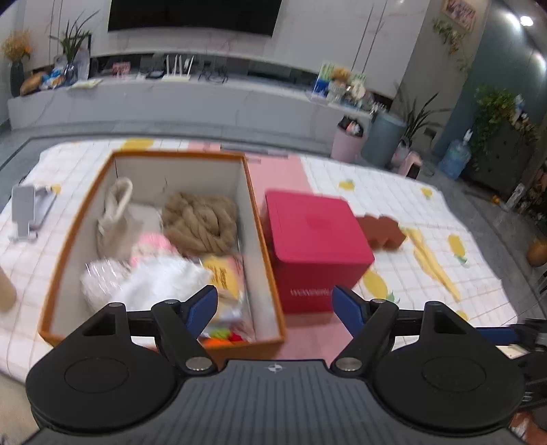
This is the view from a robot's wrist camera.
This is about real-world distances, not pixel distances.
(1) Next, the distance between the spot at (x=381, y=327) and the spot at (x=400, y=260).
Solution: The segment joining the spot at (x=381, y=327) and the spot at (x=400, y=260) has a length of 0.446 m.
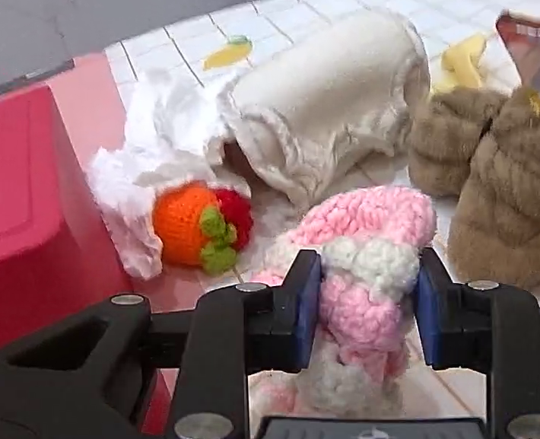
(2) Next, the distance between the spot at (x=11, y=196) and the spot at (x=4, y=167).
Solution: The segment joining the spot at (x=11, y=196) and the spot at (x=4, y=167) has a length of 0.021 m.
